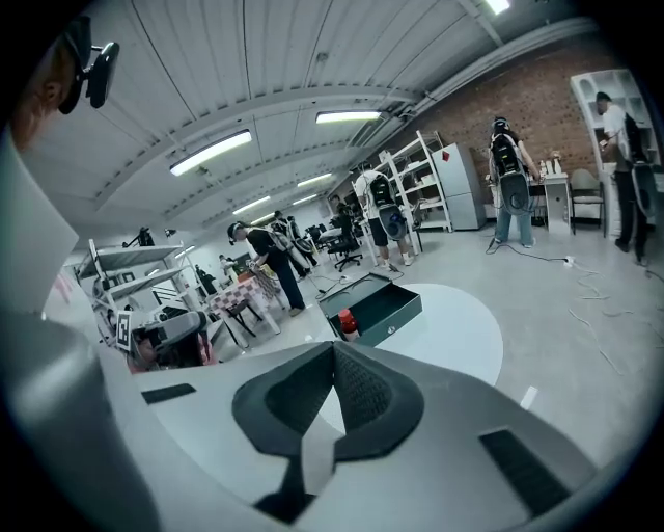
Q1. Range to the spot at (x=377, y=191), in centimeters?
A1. 184.7cm

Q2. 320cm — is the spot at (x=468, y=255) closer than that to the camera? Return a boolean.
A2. true

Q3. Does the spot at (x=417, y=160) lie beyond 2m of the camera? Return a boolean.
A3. true

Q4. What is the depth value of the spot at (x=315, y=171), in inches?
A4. 190.1in

